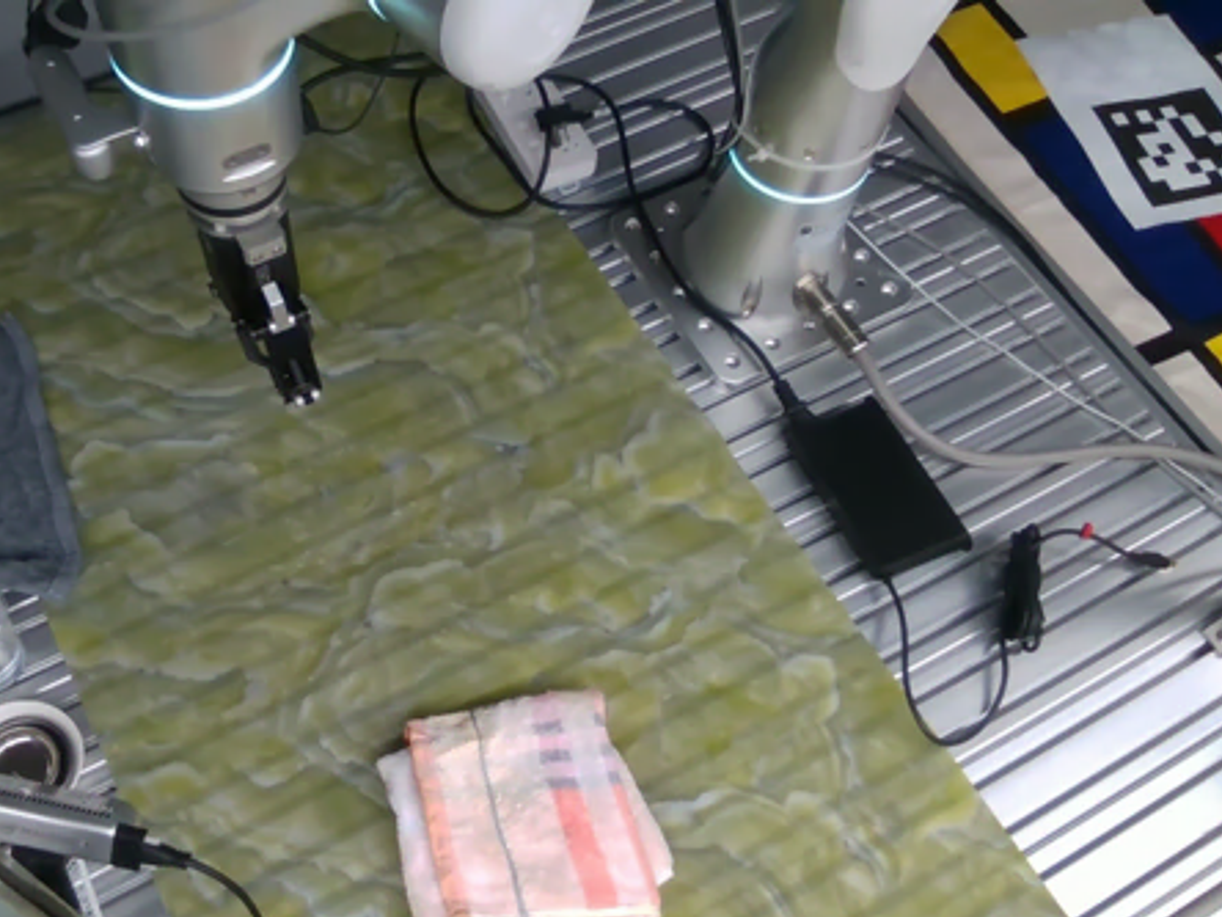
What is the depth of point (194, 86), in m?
0.666
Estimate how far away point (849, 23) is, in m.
0.903
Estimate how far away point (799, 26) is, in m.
0.955
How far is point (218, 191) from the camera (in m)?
0.741
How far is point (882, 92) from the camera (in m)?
0.980
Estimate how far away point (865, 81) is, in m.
0.960
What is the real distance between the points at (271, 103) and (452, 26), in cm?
13.3
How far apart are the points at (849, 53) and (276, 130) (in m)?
0.456
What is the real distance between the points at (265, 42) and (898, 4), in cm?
47.0
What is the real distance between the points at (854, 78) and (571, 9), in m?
0.398
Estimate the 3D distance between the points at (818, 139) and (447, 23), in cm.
49.4
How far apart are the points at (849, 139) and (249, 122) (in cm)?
53.5
